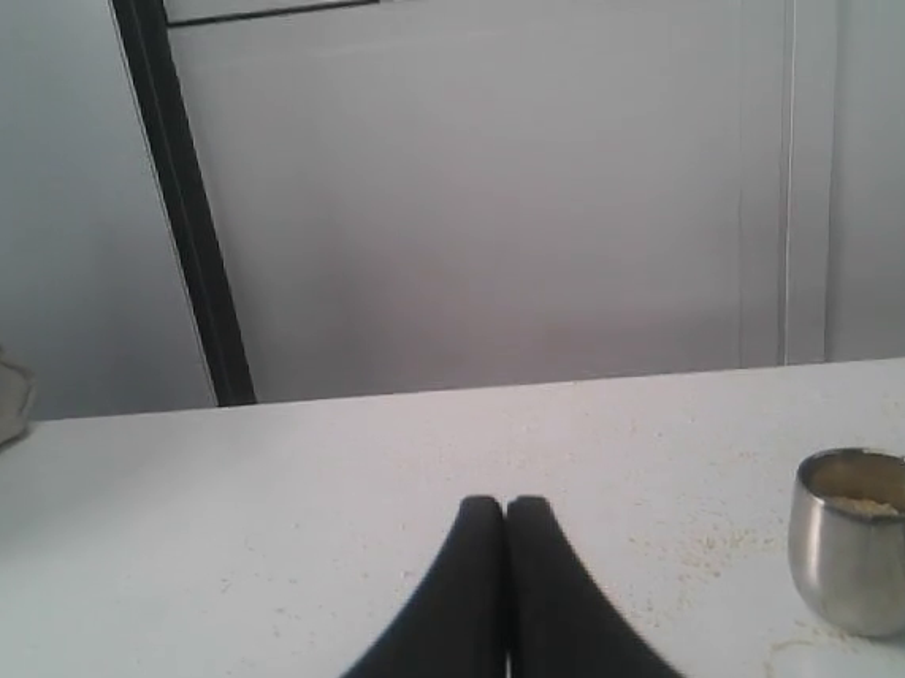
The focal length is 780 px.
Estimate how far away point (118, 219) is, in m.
1.023
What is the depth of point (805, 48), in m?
0.970
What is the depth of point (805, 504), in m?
0.395
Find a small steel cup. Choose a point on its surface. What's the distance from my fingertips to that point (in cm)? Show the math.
Where the fingertips would meet: pixel (503, 553), depth ≈ 12.0 cm
Small steel cup: pixel (866, 545), depth ≈ 37.4 cm
Ahead = object depth - fingertip depth = 37.4 - 12.0 = 25.4 cm
Right of the fingertips ≈ 17.5 cm
Down from the fingertips ≈ 6.3 cm
Total distance = sqrt(ahead^2 + right^2 + down^2) = sqrt(25.4^2 + 17.5^2 + 6.3^2) = 31.5 cm
